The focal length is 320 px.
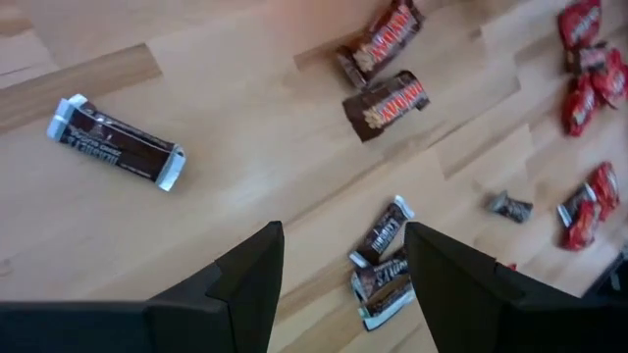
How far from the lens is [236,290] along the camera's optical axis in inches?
2.43

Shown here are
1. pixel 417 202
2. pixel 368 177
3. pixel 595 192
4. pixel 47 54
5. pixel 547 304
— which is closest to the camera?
pixel 547 304

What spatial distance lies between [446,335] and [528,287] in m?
0.025

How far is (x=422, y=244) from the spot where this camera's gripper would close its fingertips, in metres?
0.028

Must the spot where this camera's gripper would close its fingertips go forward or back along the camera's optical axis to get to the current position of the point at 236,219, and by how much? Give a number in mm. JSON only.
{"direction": "forward", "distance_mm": 139}

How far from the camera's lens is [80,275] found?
208mm

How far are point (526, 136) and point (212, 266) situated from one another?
1.444 feet

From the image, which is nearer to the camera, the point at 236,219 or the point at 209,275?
the point at 209,275

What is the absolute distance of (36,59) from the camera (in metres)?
0.186

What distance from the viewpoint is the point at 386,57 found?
26.4 cm

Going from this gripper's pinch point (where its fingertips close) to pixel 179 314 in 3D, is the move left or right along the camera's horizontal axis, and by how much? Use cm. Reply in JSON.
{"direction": "left", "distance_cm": 2.8}

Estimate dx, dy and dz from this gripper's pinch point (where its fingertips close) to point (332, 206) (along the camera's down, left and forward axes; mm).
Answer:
(5, -4, 175)

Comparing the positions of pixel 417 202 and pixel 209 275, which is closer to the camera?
pixel 209 275

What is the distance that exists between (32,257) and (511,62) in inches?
18.86

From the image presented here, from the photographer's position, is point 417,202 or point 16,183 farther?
point 417,202

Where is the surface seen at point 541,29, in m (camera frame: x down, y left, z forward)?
(-0.185, -0.276, 0.387)

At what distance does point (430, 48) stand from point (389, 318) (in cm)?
27.2

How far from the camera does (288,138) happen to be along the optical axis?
26.0 centimetres

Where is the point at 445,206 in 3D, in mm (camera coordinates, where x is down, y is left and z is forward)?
(29, -142, 347)

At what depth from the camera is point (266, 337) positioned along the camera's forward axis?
0.084m

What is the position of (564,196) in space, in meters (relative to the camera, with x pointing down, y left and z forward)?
(0.024, -0.355, 0.450)

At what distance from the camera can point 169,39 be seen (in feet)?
0.704

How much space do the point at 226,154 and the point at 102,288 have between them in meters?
0.124

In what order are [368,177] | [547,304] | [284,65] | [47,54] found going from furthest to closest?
[368,177], [284,65], [47,54], [547,304]

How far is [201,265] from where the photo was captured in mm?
241

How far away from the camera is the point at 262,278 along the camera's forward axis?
77 millimetres

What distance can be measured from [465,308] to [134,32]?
239mm
